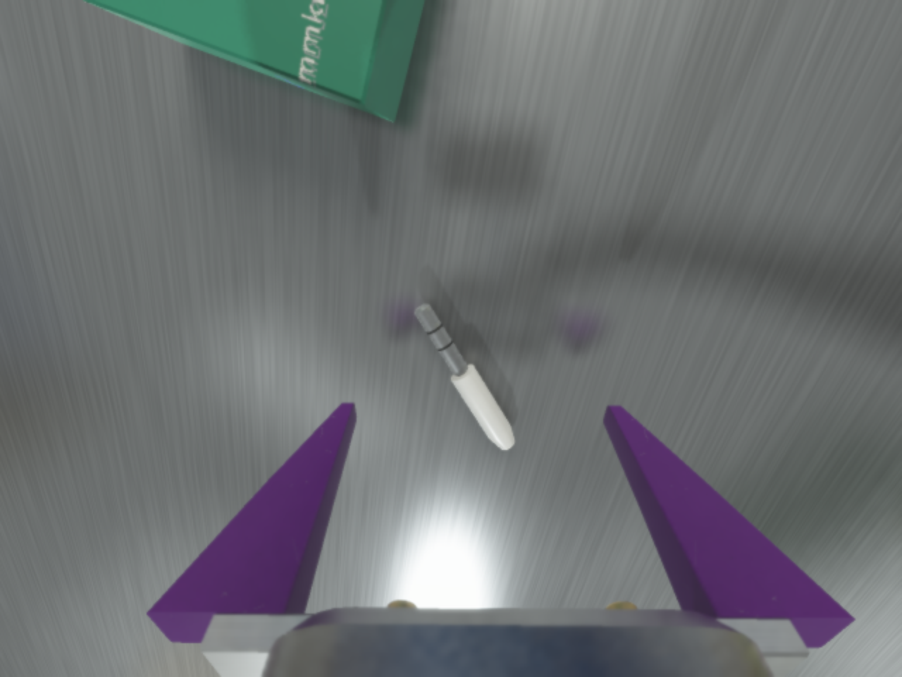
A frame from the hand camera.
To center the gripper on pixel (271,198), go left or right?
Answer: Left
How far away is the plug from the hand's fingertips?
Answer: 2.1 cm
How deep is pixel (26,61) relative to the fingertips, in the gripper's pointing direction?
Answer: 6.1 cm
